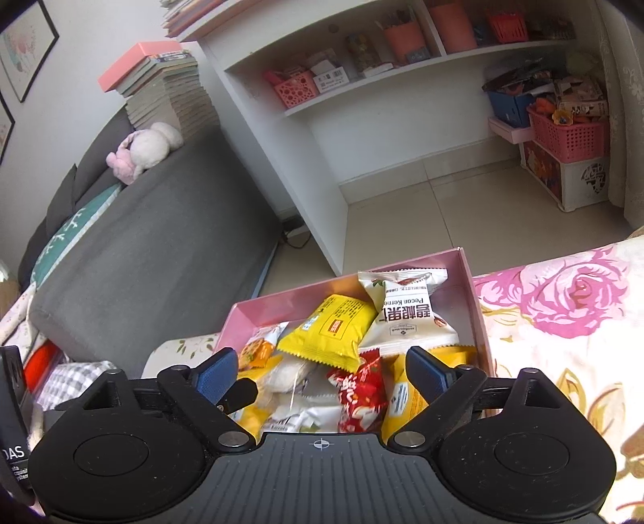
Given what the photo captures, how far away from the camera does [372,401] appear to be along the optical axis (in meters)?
0.19

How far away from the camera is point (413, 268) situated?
26.2cm

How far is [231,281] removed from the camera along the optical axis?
809 millimetres

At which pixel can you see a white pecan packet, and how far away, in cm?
[407,315], 21.4 cm

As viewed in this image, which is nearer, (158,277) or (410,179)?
(158,277)

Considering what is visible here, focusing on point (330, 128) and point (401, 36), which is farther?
point (330, 128)

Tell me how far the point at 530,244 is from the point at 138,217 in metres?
0.93

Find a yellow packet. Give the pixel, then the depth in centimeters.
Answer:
(334, 331), 23.1 centimeters

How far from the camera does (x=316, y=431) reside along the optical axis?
0.620 feet

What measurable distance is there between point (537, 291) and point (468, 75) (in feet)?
2.98

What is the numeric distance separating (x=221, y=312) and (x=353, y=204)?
66.8 centimetres

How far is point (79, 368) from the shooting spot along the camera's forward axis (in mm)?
384

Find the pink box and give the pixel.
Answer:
(302, 298)

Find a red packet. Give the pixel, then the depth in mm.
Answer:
[358,395], 198 mm

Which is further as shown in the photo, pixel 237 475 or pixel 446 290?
pixel 446 290

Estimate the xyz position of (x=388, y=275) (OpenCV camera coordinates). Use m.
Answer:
(0.054, -0.003, 0.245)

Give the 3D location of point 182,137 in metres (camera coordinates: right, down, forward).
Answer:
(-0.398, -0.401, 0.719)

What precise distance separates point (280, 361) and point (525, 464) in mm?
220

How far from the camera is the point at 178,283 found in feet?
2.08

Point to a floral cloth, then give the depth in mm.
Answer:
[564,306], 195 mm

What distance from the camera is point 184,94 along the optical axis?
71.7cm

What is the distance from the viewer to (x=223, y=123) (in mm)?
910
